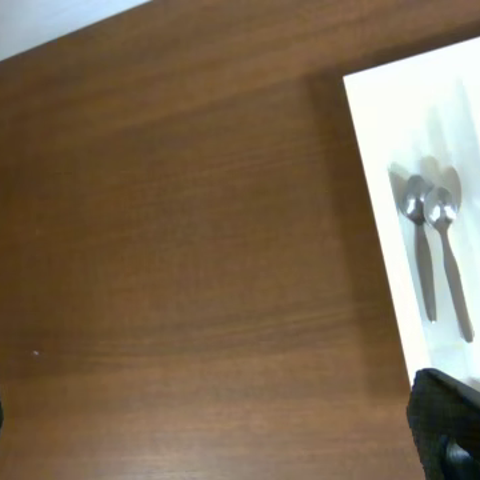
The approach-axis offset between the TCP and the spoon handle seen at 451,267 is 0.269 metres.
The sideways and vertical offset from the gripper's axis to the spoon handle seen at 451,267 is 0.221 metres to the right and 0.120 metres down.
